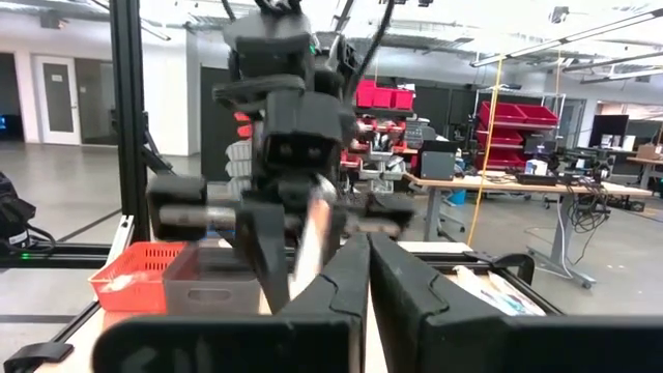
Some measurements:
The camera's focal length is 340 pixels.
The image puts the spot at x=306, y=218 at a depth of 0.23 m.
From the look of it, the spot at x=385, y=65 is 4.90 m from the camera.
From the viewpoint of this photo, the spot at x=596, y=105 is 4.86 m away.
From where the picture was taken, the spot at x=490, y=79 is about 4.99 m away.
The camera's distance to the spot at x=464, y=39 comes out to 4.73 m.
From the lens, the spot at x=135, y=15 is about 0.54 m away.
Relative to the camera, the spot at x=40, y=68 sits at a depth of 4.70 m.
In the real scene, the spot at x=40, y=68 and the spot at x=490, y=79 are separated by 6.51 m, point to point.
